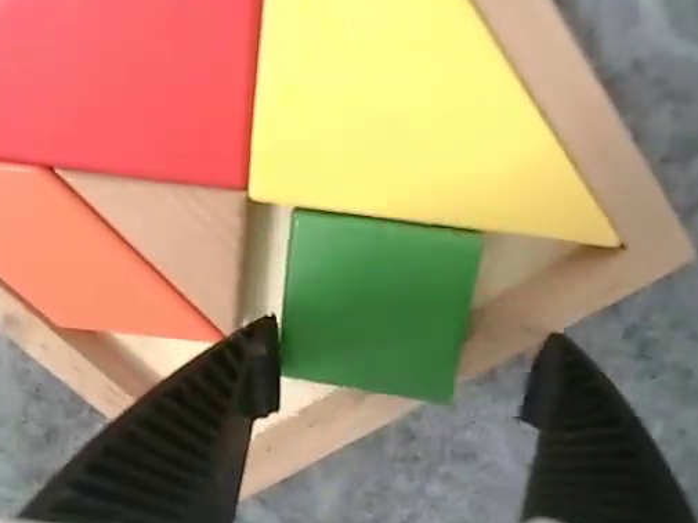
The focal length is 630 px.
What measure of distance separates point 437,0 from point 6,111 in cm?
7.5

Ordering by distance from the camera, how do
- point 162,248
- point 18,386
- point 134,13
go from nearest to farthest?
1. point 134,13
2. point 162,248
3. point 18,386

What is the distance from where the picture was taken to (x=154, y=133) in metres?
0.107

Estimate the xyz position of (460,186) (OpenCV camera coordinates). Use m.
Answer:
(0.020, -0.014, 0.115)

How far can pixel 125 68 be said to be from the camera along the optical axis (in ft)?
0.333

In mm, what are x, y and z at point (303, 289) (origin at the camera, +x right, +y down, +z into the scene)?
(-9, 6, 123)

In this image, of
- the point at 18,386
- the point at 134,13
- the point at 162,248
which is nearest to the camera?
the point at 134,13

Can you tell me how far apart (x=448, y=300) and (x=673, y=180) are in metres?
0.051

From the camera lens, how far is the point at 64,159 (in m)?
0.109

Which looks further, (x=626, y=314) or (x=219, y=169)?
(x=626, y=314)

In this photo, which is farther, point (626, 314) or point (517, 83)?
point (626, 314)

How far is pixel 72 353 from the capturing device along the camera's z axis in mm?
136

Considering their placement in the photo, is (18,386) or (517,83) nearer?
(517,83)

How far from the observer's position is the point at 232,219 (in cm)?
11.8

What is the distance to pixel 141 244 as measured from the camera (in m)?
0.120

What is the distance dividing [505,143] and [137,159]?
2.56 inches

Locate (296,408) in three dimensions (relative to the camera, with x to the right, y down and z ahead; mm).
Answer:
(-13, 35, 151)

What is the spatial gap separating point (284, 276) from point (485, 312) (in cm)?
4.4

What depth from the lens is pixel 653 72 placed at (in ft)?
0.386

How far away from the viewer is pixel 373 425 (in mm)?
147

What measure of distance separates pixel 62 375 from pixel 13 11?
79 millimetres

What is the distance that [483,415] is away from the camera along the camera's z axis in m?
0.159

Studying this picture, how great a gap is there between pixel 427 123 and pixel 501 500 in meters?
0.111
